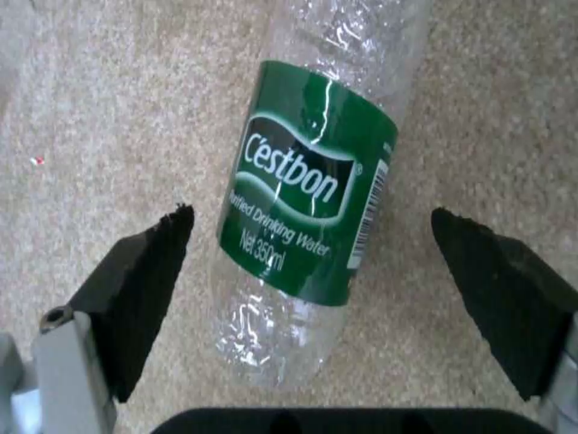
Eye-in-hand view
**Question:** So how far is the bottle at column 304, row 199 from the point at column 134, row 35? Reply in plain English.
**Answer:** The distance from the bottle at column 304, row 199 to the point at column 134, row 35 is 0.195 m.

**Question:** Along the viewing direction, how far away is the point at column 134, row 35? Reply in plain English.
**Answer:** Measured from the camera, the point at column 134, row 35 is 0.219 m away.

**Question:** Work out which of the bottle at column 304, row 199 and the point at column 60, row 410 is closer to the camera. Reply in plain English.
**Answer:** Of the two, the bottle at column 304, row 199 and the point at column 60, row 410, the one nearest the camera is the point at column 60, row 410.

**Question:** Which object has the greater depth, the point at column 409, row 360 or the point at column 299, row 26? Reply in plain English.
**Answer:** Comparing the point at column 409, row 360 with the point at column 299, row 26, the object at greater depth is the point at column 409, row 360.

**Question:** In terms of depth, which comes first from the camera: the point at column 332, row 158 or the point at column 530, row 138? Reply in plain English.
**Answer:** Of the point at column 332, row 158 and the point at column 530, row 138, nearest the camera position is the point at column 332, row 158.

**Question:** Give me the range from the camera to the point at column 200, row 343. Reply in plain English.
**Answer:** Measured from the camera, the point at column 200, row 343 is 0.202 m away.

